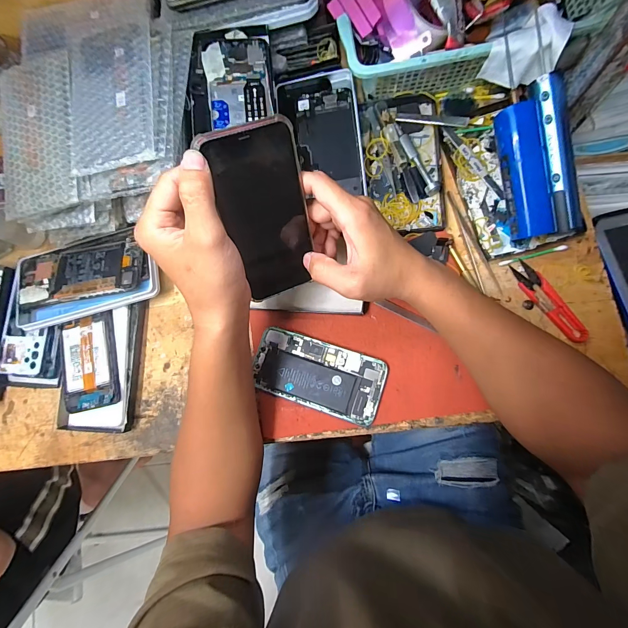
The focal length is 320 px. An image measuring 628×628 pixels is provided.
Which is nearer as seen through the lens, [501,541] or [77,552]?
[501,541]

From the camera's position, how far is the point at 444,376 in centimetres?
34.5

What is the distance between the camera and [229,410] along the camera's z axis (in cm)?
29.9

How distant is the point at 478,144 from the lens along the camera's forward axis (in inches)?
14.92

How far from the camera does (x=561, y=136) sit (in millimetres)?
315

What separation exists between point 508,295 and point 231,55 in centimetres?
41.4

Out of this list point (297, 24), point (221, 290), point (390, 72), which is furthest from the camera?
point (297, 24)

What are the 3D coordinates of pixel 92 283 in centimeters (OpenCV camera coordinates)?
(-26.9, -3.7, 38.6)

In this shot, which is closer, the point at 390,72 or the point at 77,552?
the point at 390,72

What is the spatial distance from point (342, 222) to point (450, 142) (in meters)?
0.22

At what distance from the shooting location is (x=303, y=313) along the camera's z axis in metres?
0.38

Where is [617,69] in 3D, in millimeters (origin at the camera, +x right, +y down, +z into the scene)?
(260, -209, 272)

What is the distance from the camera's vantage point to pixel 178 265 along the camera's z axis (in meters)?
0.23

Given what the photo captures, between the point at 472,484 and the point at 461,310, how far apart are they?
0.32 metres

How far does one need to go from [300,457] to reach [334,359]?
269 mm

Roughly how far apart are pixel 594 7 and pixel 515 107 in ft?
0.46

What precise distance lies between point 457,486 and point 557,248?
342 millimetres

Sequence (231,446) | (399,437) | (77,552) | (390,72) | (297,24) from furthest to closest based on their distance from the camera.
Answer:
(77,552) → (399,437) → (297,24) → (390,72) → (231,446)

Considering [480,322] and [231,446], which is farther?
[231,446]

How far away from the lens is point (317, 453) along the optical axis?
54.5 cm

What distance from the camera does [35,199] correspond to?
0.32m

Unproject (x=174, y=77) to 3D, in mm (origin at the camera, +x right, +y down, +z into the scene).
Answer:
(-149, -252, 339)

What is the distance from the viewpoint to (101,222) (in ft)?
1.21
